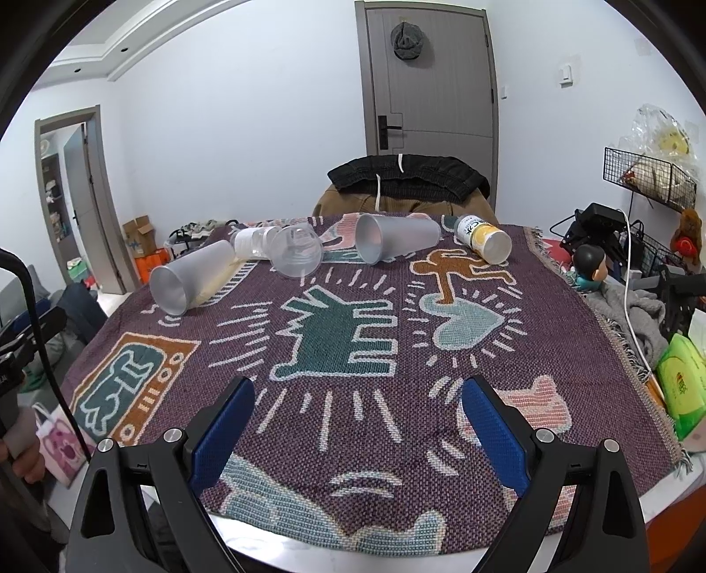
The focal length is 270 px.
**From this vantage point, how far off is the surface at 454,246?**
approx. 20.2 inches

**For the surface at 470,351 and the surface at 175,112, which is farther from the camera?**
the surface at 175,112

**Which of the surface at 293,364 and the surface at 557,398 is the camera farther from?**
the surface at 293,364

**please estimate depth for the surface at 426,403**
approx. 8.8 inches

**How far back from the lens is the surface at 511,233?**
approx. 20.4 inches

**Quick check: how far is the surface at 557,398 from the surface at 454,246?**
approx. 14.8 inches

